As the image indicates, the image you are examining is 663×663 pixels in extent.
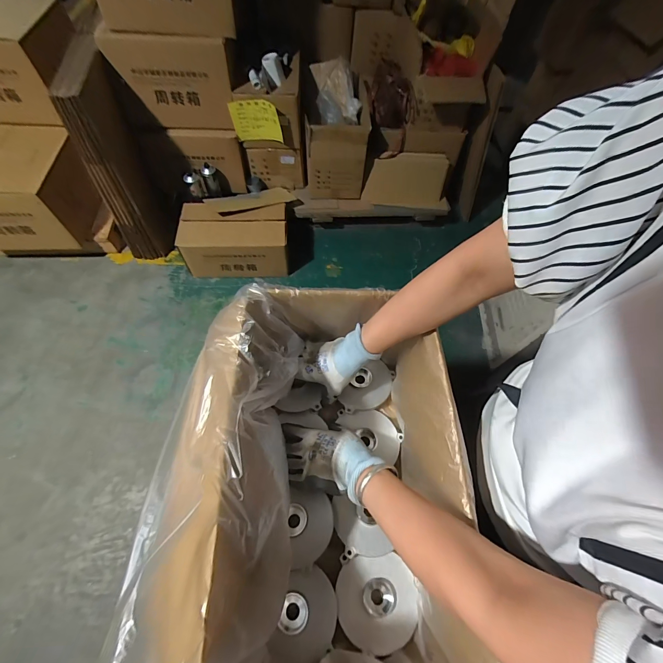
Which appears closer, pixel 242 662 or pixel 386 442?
pixel 242 662

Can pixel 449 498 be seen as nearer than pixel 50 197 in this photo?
Yes

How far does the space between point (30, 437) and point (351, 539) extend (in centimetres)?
125.5

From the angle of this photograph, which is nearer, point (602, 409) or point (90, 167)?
point (602, 409)

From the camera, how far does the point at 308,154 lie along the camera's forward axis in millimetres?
1399

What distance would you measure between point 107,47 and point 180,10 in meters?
0.276

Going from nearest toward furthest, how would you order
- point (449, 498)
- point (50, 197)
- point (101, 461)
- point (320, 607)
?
point (449, 498), point (320, 607), point (101, 461), point (50, 197)

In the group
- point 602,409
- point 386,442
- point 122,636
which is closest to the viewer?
point 602,409

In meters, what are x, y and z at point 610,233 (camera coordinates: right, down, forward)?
(0.184, -0.064, 0.212)

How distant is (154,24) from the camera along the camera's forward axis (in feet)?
3.555

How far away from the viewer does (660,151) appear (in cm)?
18.0

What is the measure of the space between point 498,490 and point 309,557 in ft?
0.871

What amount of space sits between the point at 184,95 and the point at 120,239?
0.702 meters

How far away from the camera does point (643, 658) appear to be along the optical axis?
140 millimetres

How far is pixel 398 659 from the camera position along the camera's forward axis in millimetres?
393

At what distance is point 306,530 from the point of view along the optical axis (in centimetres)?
45.6

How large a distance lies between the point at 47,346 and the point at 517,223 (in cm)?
167.0

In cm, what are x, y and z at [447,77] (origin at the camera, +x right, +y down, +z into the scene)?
(44.1, -96.4, 122.3)

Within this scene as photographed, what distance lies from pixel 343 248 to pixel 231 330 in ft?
4.623

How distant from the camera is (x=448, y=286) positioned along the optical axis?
14.15 inches

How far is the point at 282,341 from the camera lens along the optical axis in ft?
1.447

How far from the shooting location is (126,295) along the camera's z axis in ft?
4.704

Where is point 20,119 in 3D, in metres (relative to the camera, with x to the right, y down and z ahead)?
(-1.303, -0.890, 1.351)
